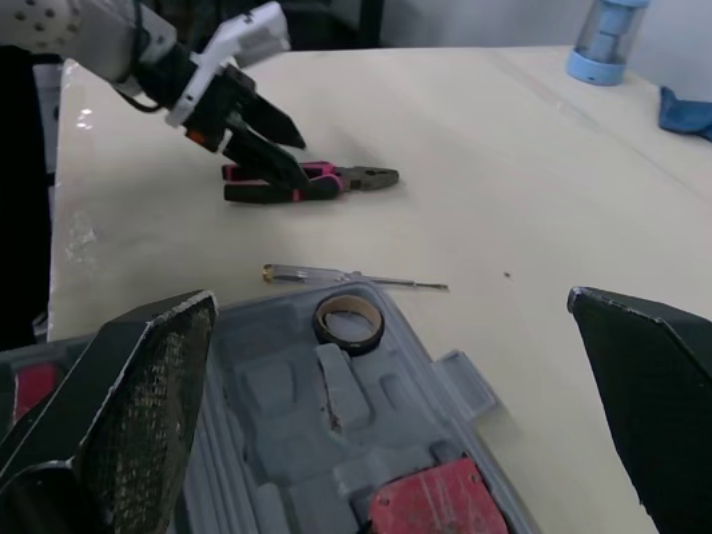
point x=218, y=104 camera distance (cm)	39.1
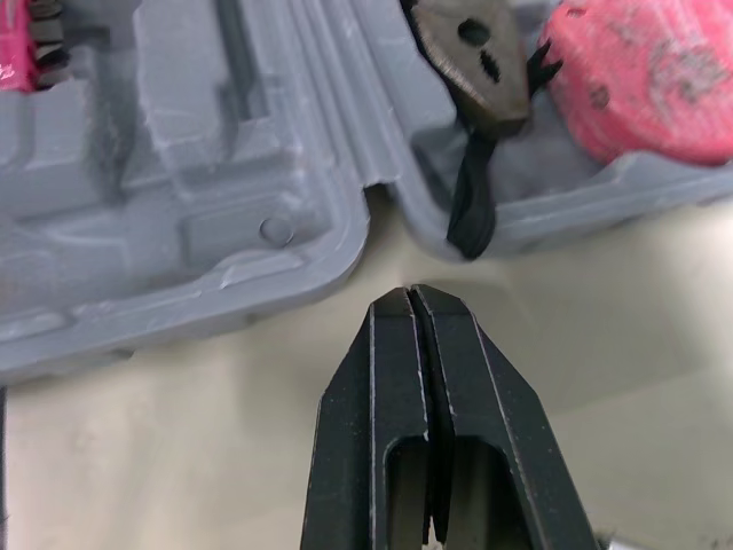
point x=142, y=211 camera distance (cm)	10.0
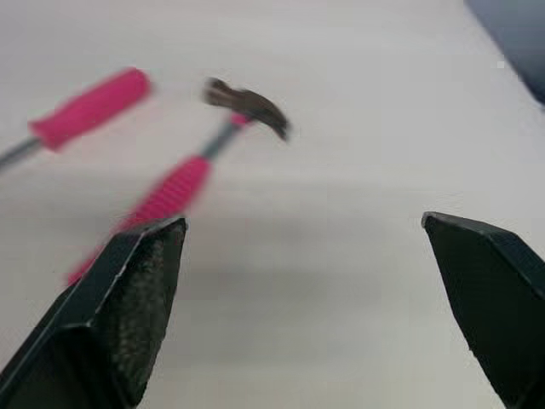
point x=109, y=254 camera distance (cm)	6.6
